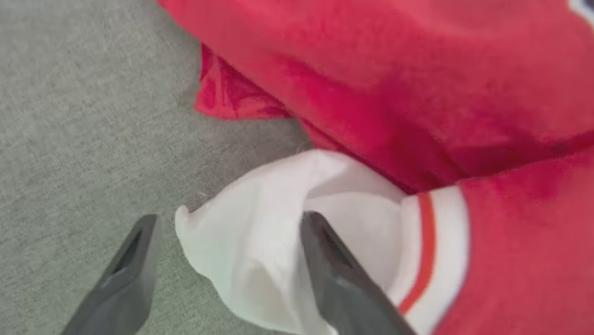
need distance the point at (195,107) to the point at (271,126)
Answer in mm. Best guess: 35 millimeters.
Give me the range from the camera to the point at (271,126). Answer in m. It's about 0.158 meters away.
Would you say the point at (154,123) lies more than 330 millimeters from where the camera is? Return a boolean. false
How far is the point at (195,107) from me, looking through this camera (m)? That's 0.148 meters.
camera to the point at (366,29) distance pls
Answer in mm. Roughly 107 millimeters.
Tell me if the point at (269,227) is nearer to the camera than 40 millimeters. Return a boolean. false
